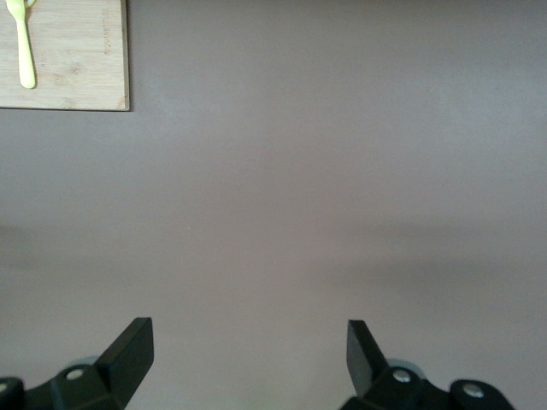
How far is the spot at pixel 326,158 from where the picture was taken?
Approx. 564 millimetres.
Work out how far the spot at pixel 92,135 is from the camera's viewpoint.
Approx. 570 millimetres.
Tell me: the spot at pixel 467,106 or the spot at pixel 265,379, which is nearer the camera?
The spot at pixel 467,106.
Find the distance between the spot at pixel 458,183 and the camera.
Approx. 565 millimetres.
